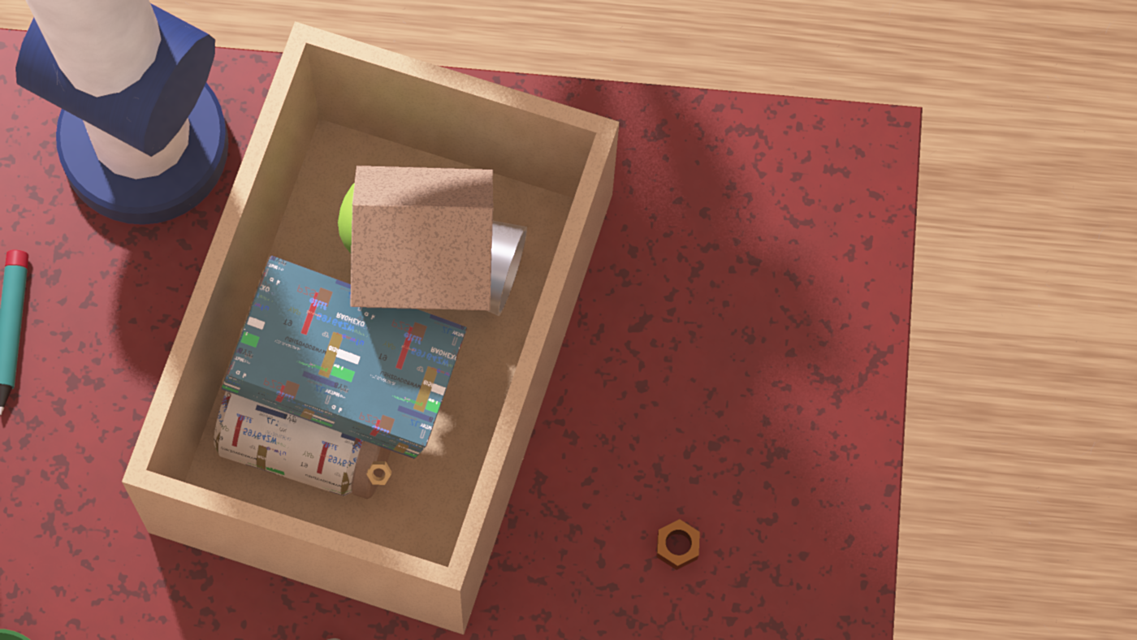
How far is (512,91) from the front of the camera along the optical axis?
232.9cm

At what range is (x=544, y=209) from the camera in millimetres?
2479

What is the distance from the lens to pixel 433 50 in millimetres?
3501

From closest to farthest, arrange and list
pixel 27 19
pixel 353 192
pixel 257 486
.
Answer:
pixel 353 192, pixel 257 486, pixel 27 19

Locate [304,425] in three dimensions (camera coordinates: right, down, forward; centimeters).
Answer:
(-20.2, 8.0, 234.1)

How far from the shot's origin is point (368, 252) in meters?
2.24

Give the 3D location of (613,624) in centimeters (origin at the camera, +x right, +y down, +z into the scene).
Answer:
(3.5, 23.7, 238.6)

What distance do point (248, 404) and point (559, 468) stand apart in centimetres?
25.5

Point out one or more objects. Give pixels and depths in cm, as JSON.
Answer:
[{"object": "nut", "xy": [375, 478], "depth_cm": 233.8}, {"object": "marker", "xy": [11, 319], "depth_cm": 243.0}]

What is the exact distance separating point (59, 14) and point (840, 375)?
711 mm

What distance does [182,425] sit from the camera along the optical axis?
7.629ft

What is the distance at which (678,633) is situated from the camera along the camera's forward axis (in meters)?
2.38

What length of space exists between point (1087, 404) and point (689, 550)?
110.5 centimetres

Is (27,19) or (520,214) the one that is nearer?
(520,214)

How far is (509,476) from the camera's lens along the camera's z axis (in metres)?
2.34

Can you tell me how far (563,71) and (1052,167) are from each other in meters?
0.56

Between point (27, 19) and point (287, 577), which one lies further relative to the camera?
point (27, 19)

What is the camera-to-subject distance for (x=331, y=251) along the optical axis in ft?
8.09
